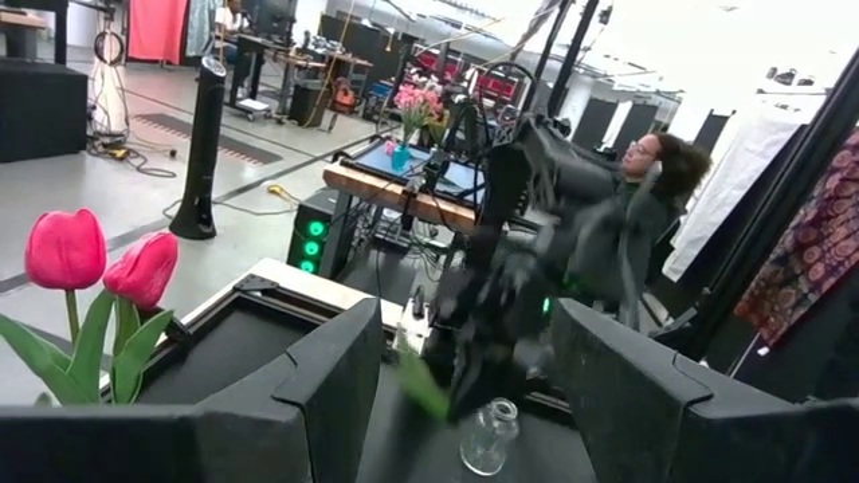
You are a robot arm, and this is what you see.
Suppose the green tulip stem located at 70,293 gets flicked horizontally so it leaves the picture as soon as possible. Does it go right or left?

left

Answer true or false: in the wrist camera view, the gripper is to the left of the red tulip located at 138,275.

false

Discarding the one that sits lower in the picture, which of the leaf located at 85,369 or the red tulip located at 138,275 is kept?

the red tulip

